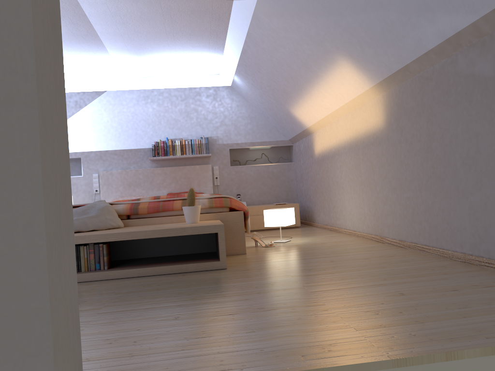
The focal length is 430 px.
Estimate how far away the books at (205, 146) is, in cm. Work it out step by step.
Edges: (203, 135), (205, 154)
Physical size ≈ 28.4 cm
Size in pixels = √((205 − 203)² + (154 − 135)²) = 19 px
Depth = focal length × physical size ÷ size in pixels = 430 × 28.4 ÷ 19 = 642.7 cm
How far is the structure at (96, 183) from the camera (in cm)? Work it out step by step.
Edges: (95, 173), (97, 193)
Physical size ≈ 29.9 cm
Size in pixels = √((97 − 95)² + (193 − 173)²) = 20 px
Depth = focal length × physical size ÷ size in pixels = 430 × 29.9 ÷ 20 = 642.9 cm
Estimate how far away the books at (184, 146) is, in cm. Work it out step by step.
Edges: (182, 138), (183, 155)
Physical size ≈ 24.7 cm
Size in pixels = √((183 − 182)² + (155 − 138)²) = 17 px
Depth = focal length × physical size ÷ size in pixels = 430 × 24.7 ÷ 17 = 624.8 cm
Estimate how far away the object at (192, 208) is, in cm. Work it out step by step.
Edges: (189, 188), (198, 222)
Physical size ≈ 27.3 cm
Size in pixels = √((198 − 189)² + (222 − 188)²) = 35 px
Depth = focal length × physical size ÷ size in pixels = 430 × 27.3 ÷ 35 = 335.4 cm
